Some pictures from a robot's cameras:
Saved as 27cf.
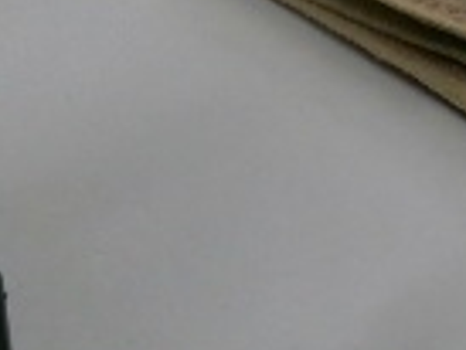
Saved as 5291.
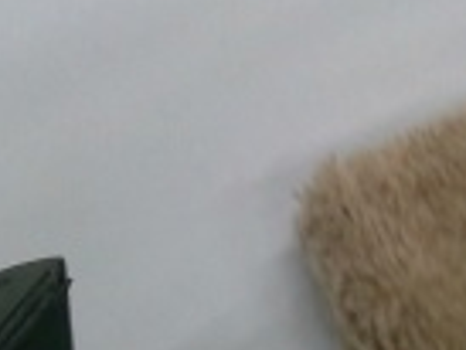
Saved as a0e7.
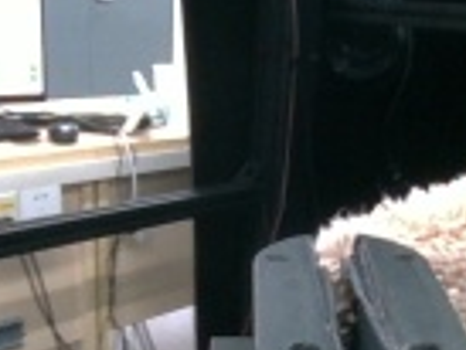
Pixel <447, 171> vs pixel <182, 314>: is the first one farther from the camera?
no
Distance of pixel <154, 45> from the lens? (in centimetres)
441 cm
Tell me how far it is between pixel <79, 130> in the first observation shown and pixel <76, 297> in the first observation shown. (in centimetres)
5 cm
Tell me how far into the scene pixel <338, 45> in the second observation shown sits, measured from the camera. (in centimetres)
17 cm
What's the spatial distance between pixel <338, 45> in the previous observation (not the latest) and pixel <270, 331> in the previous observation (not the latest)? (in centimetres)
7 cm
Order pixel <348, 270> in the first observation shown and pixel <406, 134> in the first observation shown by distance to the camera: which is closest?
pixel <348, 270> in the first observation shown
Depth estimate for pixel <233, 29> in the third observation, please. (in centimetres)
125 cm
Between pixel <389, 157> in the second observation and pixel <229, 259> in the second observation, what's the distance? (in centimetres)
4 cm
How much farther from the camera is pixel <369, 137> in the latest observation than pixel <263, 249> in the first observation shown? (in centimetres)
119 cm
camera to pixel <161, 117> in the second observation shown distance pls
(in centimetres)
16 cm
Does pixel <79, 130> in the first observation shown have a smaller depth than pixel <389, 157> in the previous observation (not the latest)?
no
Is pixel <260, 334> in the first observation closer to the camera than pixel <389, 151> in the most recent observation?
yes
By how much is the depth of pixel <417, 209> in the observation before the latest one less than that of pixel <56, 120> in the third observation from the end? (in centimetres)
3 cm
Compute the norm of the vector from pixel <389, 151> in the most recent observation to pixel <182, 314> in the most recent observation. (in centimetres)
75 cm
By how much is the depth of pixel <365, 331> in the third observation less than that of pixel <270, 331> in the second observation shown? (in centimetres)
5 cm
